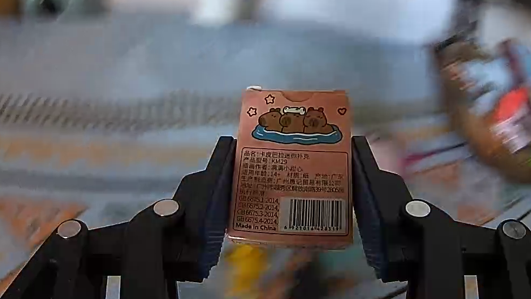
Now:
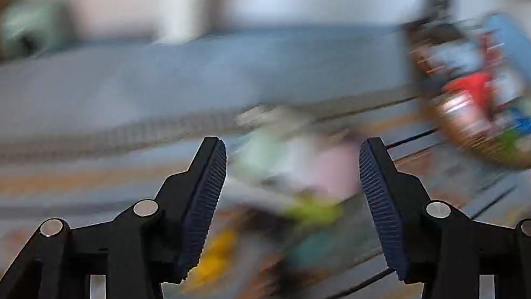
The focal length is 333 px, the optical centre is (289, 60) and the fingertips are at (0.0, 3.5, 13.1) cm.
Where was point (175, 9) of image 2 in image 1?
out of view
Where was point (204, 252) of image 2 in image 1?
[223, 251]
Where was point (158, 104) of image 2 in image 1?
[184, 84]
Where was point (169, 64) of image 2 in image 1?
[200, 45]
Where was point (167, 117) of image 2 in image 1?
[193, 98]
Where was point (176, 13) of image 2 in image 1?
out of view
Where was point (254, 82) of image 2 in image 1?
[287, 76]
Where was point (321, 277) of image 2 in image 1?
[346, 284]
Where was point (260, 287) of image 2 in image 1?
[281, 292]
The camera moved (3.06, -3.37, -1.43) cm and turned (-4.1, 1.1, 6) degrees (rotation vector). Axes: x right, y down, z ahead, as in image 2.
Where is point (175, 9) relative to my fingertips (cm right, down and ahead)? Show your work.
Match in image 1: out of view, so can't triangulate
Depth ≈ 33.1 cm
Right of the camera ≈ -11.9 cm
Down from the camera ≈ -5.3 cm
Offset = (right, down, depth) - fingertips = (-11.9, -5.3, 33.1) - (0.0, 3.5, 13.1) = (-11.9, -8.8, 20.0) cm
Between the fingers? no
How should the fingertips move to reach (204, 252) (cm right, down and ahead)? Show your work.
Match in image 1: (223, 251)
Lens distortion: too large to triangulate
Depth ≈ 23.0 cm
Right of the camera ≈ -6.9 cm
Down from the camera ≈ 15.4 cm
Offset = (right, down, depth) - fingertips = (-6.9, 15.4, 23.0) - (0.0, 3.5, 13.1) = (-6.9, 11.9, 9.9) cm
Between the fingers? no
